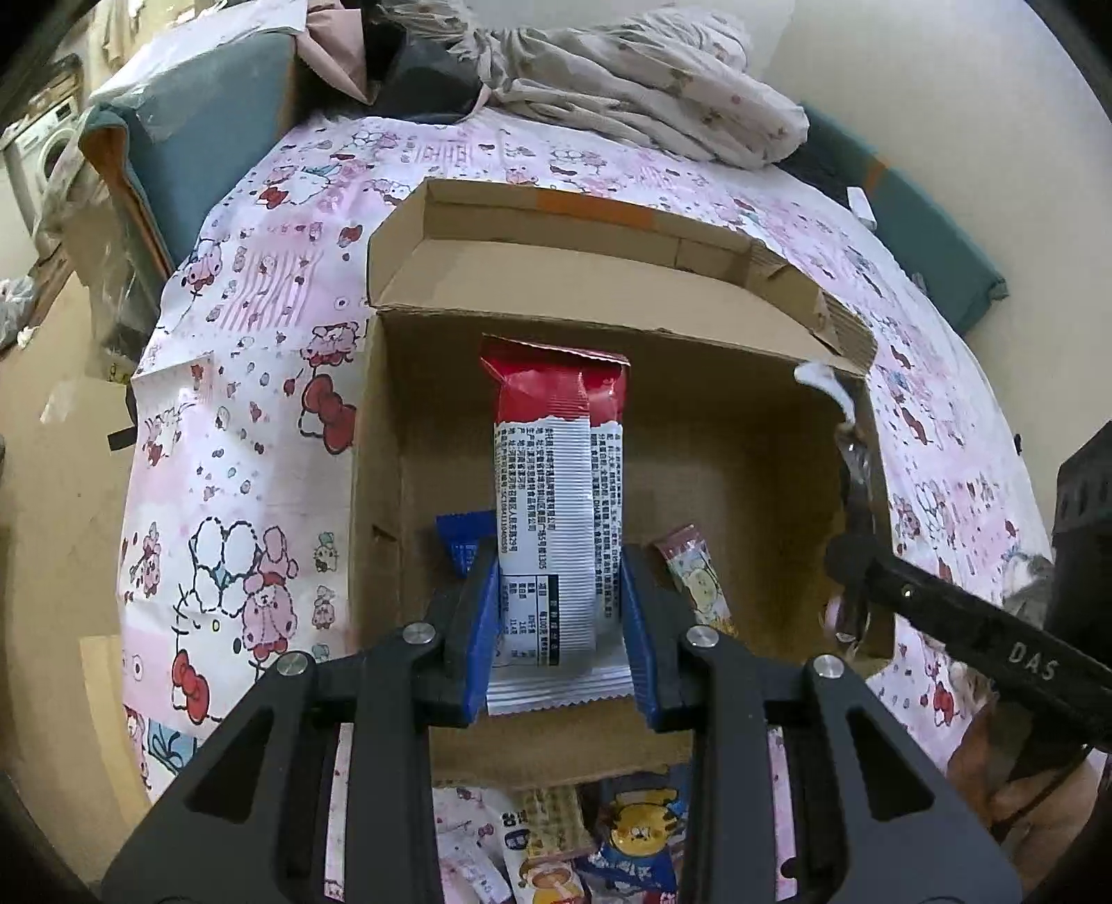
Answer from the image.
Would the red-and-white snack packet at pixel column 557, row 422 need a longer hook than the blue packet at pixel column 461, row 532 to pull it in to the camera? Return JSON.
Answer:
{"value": "no"}
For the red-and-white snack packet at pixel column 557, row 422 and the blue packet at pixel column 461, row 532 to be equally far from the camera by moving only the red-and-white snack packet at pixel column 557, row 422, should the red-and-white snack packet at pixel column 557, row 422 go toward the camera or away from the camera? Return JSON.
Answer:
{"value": "away from the camera"}
